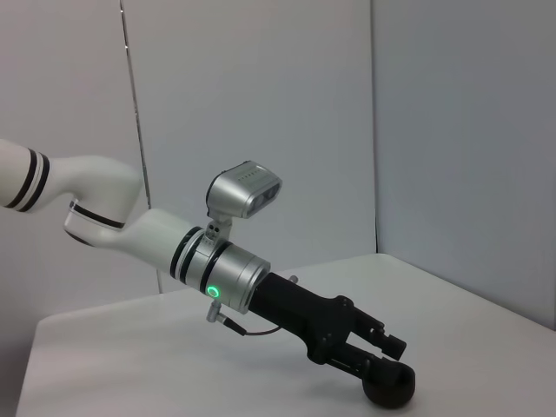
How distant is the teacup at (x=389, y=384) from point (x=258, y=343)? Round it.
That's roughly 21 centimetres.
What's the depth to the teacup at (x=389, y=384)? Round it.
It's 48 centimetres away.
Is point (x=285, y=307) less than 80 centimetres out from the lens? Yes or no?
Yes.
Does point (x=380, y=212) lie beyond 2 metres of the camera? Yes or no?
No.
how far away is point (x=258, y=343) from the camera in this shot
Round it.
Close to 65 centimetres.
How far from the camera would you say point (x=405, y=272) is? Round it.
About 86 centimetres from the camera.
